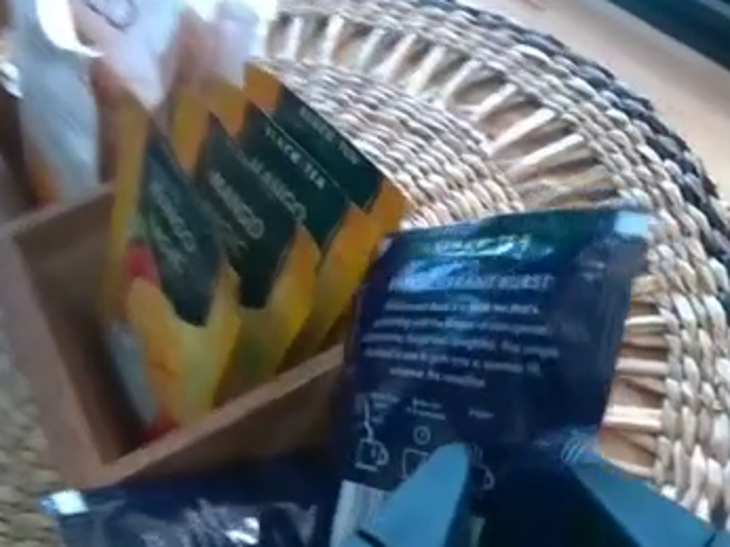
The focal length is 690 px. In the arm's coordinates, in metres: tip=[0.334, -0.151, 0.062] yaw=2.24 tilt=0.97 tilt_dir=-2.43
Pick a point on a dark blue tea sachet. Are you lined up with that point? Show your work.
Dark blue tea sachet: pixel (488, 343)
Going straight down, the gripper lands at: (523, 472)
Gap right in the image ≈ -0.005 m
Gap up in the image ≈ 0.014 m
Image right, in the arm's axes = (cos(yaw), sin(yaw)) = (cos(2.24), sin(2.24)) = (-0.620, 0.784)
Image up, in the arm's axes = (-sin(yaw), cos(yaw)) = (-0.784, -0.620)
Move = gap right * image right + gap up * image up = -0.005 * (-0.620, 0.784) + 0.014 * (-0.784, -0.620) = (-0.008, -0.013) m
New position = tip + move = (0.334, -0.151) + (-0.008, -0.013) = (0.326, -0.164) m
Distance to move = sqrt((-0.008)^2 + (-0.013)^2) = 0.015 m
Lined up (within 0.02 m)? 0.015 < 0.02, so yes
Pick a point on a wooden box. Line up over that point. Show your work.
Wooden box: pixel (87, 374)
Going straight down, the gripper lands at: (523, 472)
Gap right in the image ≈ -0.099 m
Gap up in the image ≈ 0.040 m
Image right, in the arm's axes = (cos(yaw), sin(yaw)) = (cos(2.24), sin(2.24)) = (-0.620, 0.784)
Image up, in the arm's axes = (-sin(yaw), cos(yaw)) = (-0.784, -0.620)
Move = gap right * image right + gap up * image up = -0.099 * (-0.620, 0.784) + 0.040 * (-0.784, -0.620) = (0.030, -0.102) m
New position = tip + move = (0.334, -0.151) + (0.030, -0.102) = (0.364, -0.253) m
Distance to move = sqrt(0.030^2 + (-0.102)^2) = 0.106 m
Lined up already (within 0.02 m)? 0.106 >= 0.02, so no
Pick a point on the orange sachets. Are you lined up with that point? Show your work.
Orange sachets: pixel (226, 239)
Going straight down, the gripper lands at: (523, 472)
Gap right in the image ≈ -0.063 m
Gap up in the image ≈ 0.061 m
Image right, in the arm's axes = (cos(yaw), sin(yaw)) = (cos(2.24), sin(2.24)) = (-0.620, 0.784)
Image up, in the arm's axes = (-sin(yaw), cos(yaw)) = (-0.784, -0.620)
Move = gap right * image right + gap up * image up = -0.063 * (-0.620, 0.784) + 0.061 * (-0.784, -0.620) = (-0.009, -0.087) m
New position = tip + move = (0.334, -0.151) + (-0.009, -0.087) = (0.325, -0.238) m
Distance to move = sqrt((-0.009)^2 + (-0.087)^2) = 0.087 m
Lined up (within 0.02 m)? 0.087 >= 0.02, so no
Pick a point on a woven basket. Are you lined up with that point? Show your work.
Woven basket: pixel (697, 248)
Going straight down, the gripper lands at: (523, 472)
Gap right in the image ≈ 0.062 m
Gap up in the image ≈ 0.105 m
Image right, in the arm's axes = (cos(yaw), sin(yaw)) = (cos(2.24), sin(2.24)) = (-0.620, 0.784)
Image up, in the arm's axes = (-sin(yaw), cos(yaw)) = (-0.784, -0.620)
Move = gap right * image right + gap up * image up = 0.062 * (-0.620, 0.784) + 0.105 * (-0.784, -0.620) = (-0.121, -0.016) m
New position = tip + move = (0.334, -0.151) + (-0.121, -0.016) = (0.213, -0.167) m
Distance to move = sqrt((-0.121)^2 + (-0.016)^2) = 0.122 m
Lined up (within 0.02 m)? 0.122 >= 0.02, so no
